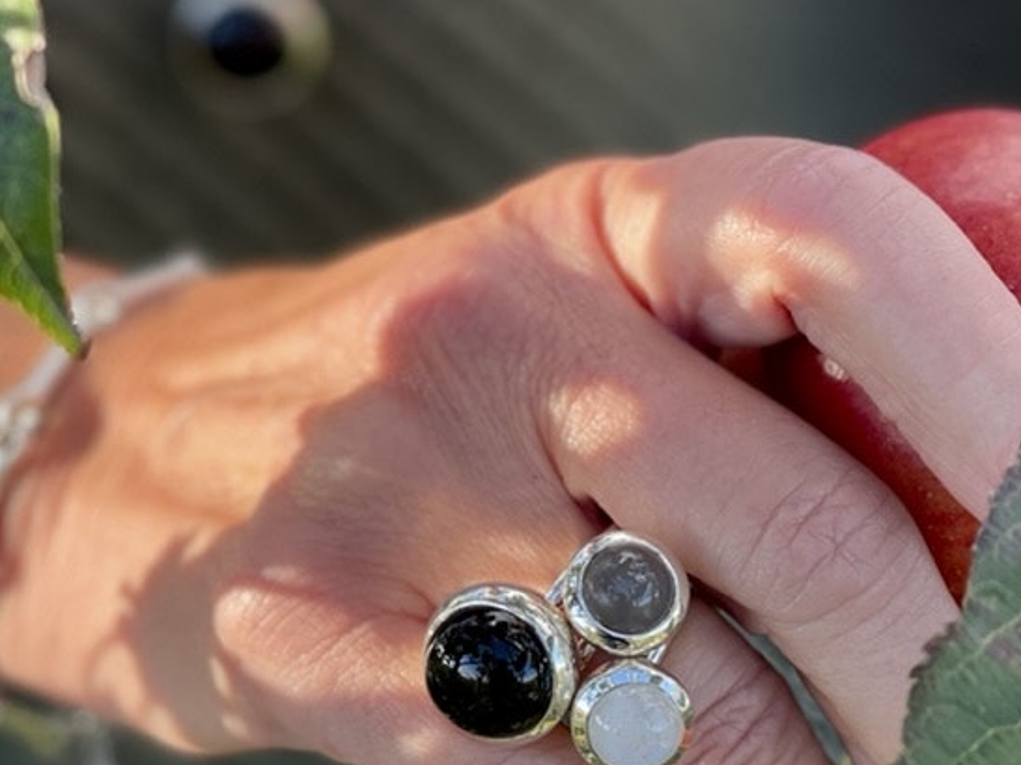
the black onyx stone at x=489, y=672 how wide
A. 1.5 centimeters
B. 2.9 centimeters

A. 1.5 centimeters

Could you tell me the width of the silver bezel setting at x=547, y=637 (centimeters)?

1.6 centimeters.

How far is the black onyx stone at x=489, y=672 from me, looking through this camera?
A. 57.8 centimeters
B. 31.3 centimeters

B. 31.3 centimeters

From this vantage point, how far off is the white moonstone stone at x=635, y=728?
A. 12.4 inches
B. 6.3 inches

A. 12.4 inches

